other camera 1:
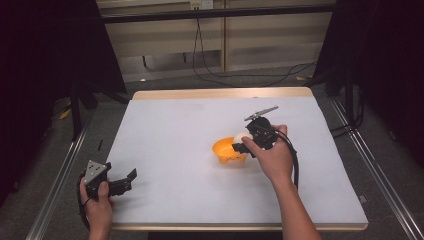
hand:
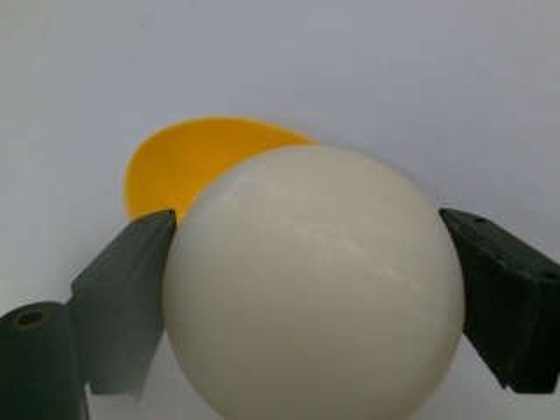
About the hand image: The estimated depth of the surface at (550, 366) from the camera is 2.7 inches.
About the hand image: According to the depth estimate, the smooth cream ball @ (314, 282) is 2.7 inches from the camera.
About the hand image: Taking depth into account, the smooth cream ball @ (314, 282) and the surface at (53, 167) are 8.9 inches apart.
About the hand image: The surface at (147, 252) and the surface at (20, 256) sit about 7.2 inches from each other.
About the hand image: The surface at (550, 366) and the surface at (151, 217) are 3.4 inches apart.
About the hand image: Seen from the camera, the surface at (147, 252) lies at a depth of 3.0 inches.
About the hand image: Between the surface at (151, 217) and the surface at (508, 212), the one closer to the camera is the surface at (151, 217).
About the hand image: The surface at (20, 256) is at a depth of 8.3 inches.
